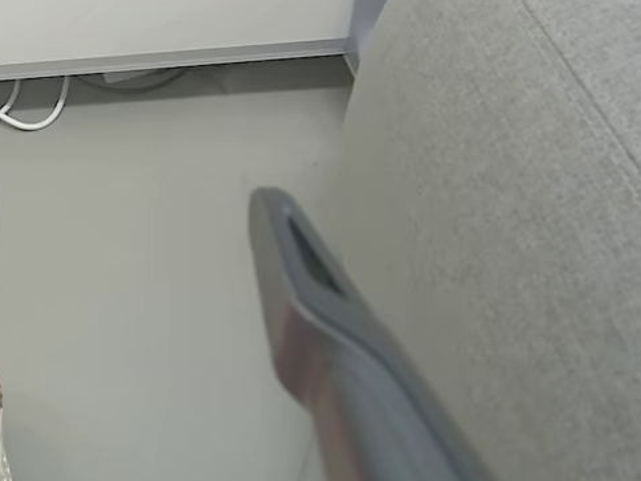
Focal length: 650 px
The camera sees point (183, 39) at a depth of 65 cm.
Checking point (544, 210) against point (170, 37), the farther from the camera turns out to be point (170, 37).
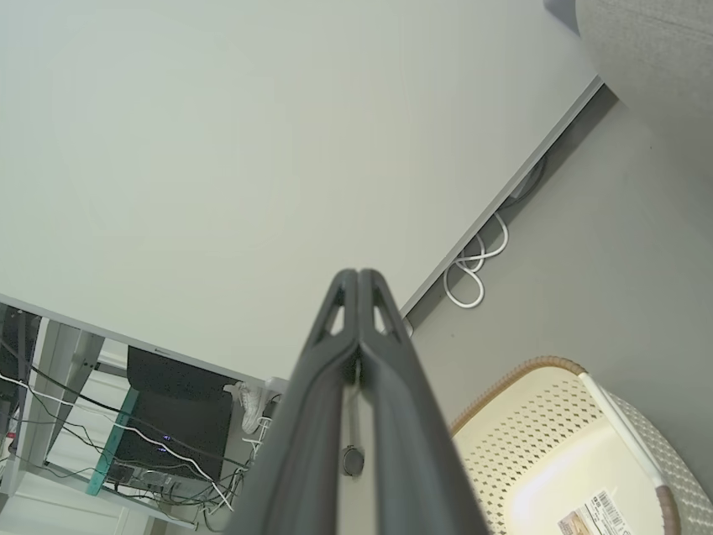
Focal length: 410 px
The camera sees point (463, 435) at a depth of 52 cm.
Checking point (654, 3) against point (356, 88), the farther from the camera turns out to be point (356, 88).
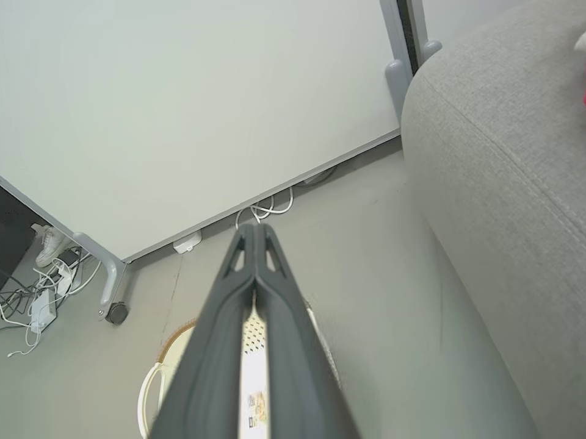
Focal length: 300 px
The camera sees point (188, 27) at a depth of 54 cm.
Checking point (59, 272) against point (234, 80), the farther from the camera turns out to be point (59, 272).
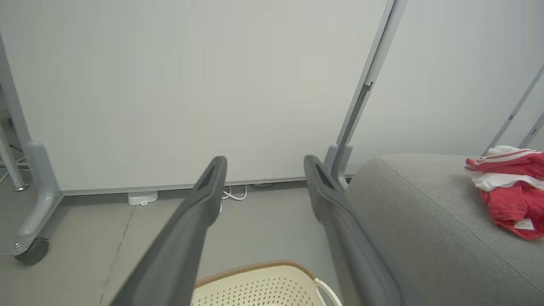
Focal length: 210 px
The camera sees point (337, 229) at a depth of 6 cm.
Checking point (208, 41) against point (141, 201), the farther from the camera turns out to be point (141, 201).
